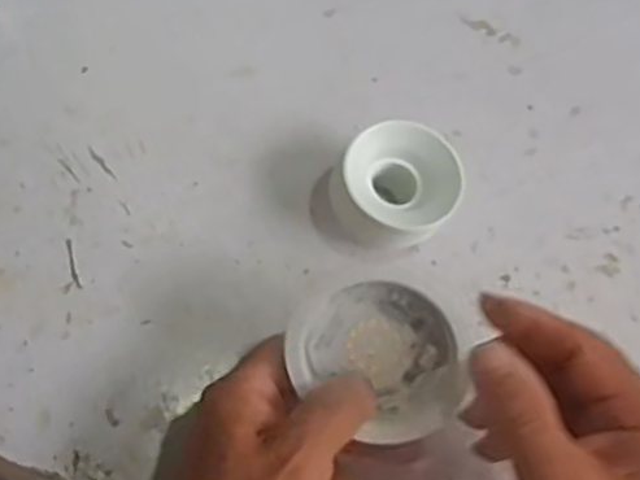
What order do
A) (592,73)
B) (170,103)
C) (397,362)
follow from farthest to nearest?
(592,73) → (170,103) → (397,362)

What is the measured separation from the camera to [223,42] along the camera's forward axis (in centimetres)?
48.9

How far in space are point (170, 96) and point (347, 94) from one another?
10.0cm

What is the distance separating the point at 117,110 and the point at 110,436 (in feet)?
0.573

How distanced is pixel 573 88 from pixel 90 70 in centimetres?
27.5

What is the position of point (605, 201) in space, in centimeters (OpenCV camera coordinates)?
(14.6, -2.3, 51.4)

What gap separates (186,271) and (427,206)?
12.2 centimetres

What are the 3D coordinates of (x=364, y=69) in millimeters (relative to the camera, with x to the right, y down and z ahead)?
(22, -99, 505)

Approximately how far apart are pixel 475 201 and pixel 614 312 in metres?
0.086

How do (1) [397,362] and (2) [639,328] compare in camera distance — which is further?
(2) [639,328]

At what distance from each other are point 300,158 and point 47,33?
0.525ft

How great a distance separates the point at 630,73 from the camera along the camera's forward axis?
1.783ft

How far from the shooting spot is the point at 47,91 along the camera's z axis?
0.445m

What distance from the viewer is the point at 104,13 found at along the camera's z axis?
0.473 metres

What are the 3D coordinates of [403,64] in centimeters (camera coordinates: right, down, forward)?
(4.4, -10.2, 51.1)

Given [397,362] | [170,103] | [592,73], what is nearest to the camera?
[397,362]

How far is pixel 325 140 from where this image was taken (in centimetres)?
48.1

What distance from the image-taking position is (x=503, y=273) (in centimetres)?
48.4

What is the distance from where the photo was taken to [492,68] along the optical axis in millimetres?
525

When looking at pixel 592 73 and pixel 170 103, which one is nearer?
pixel 170 103

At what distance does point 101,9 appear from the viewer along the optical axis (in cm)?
47.4

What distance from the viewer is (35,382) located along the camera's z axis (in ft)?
1.306
